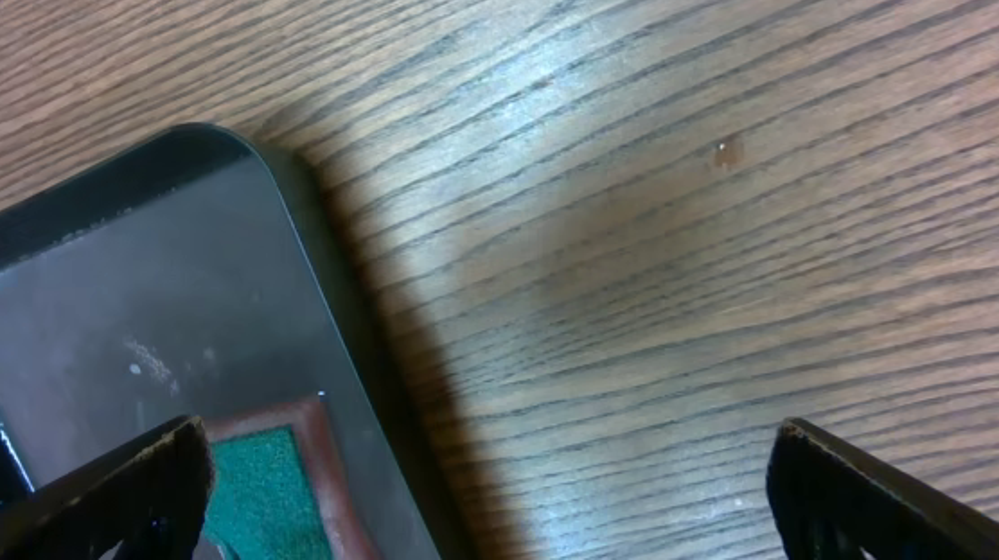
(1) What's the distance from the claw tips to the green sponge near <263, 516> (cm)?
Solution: approximately 15.5 centimeters
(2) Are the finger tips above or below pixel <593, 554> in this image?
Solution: above
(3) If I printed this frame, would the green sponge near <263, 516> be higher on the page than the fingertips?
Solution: no
